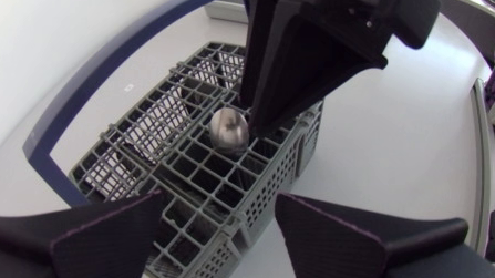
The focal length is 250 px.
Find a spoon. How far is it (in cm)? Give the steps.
Location: (229, 126)
Endpoints: (228, 107), (228, 153)
Apparent span = 153 - 107 = 46 px
Physical span: about 3.2 cm
Depth = focal length * physical span / apparent span = 250 * 3.2 / 46 = 17.4 cm
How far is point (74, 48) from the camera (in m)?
0.579
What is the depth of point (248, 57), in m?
0.168
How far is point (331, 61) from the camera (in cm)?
11.0
